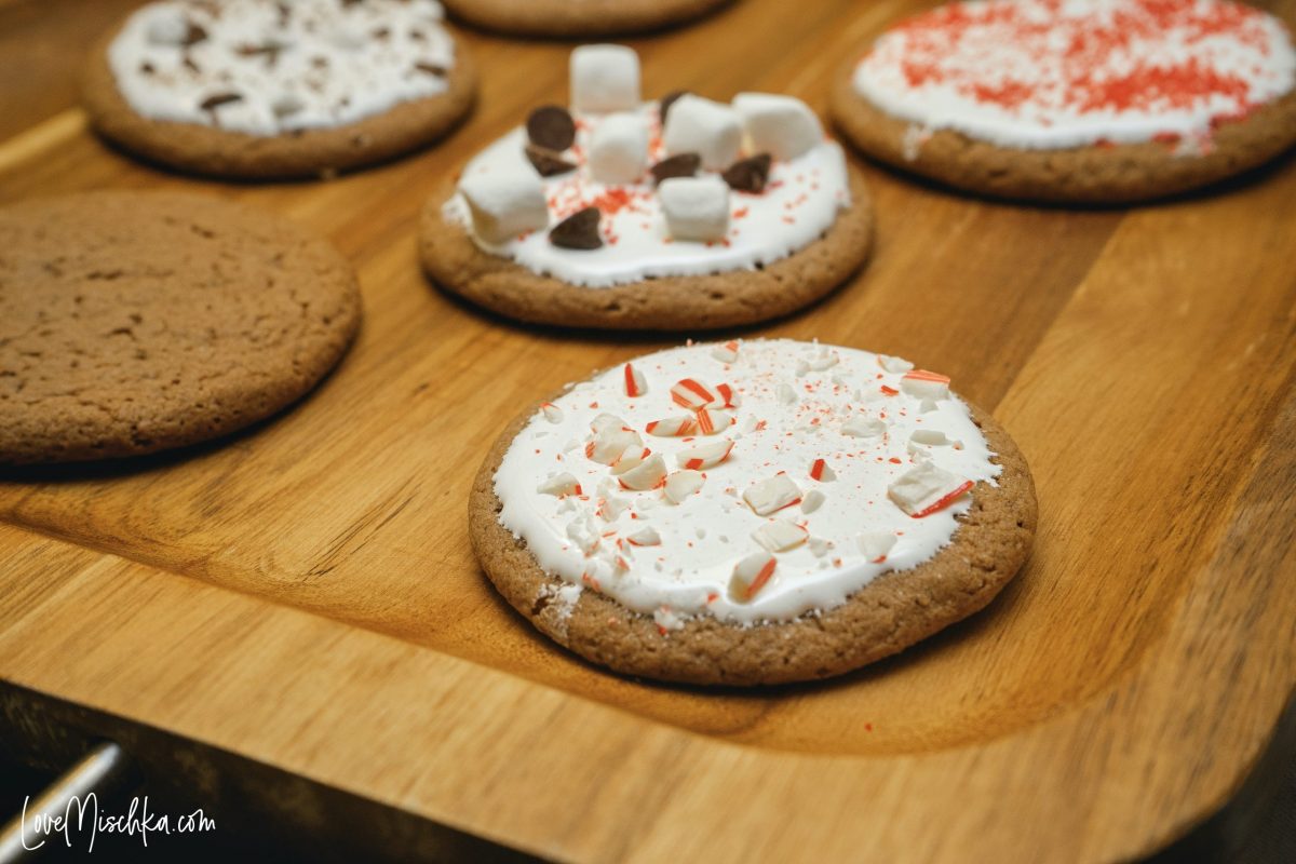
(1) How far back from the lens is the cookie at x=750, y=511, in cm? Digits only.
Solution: 27.0
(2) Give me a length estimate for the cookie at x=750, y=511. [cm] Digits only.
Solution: 7.9
